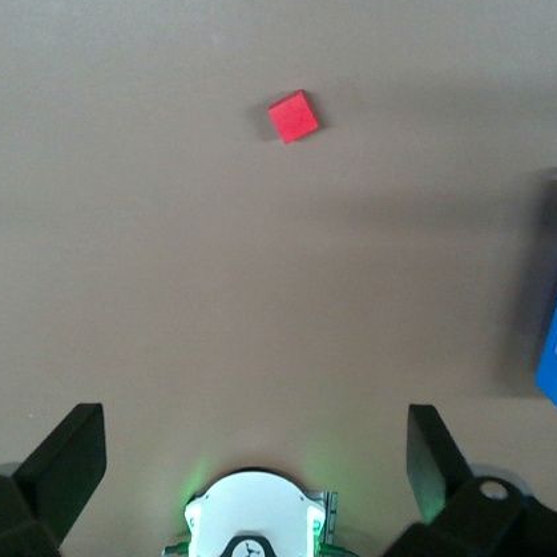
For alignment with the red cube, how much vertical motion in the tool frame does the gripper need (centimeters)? up 14.9
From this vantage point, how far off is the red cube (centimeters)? 46.3
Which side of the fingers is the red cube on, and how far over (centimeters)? right 1.3
